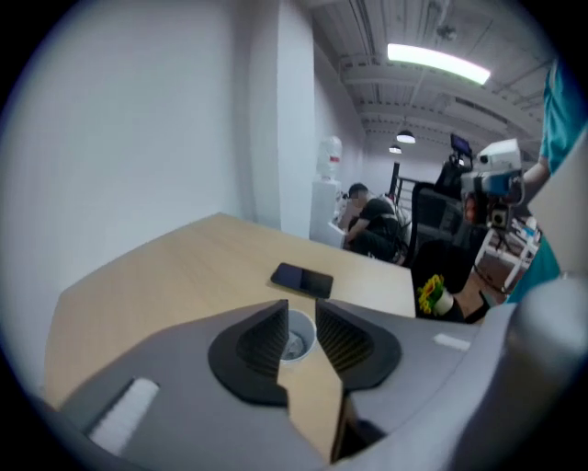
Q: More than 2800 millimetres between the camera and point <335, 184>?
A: No.
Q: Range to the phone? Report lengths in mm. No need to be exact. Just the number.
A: 343
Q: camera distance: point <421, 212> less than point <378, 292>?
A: No.
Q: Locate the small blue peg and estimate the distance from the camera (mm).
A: Small blue peg not visible.
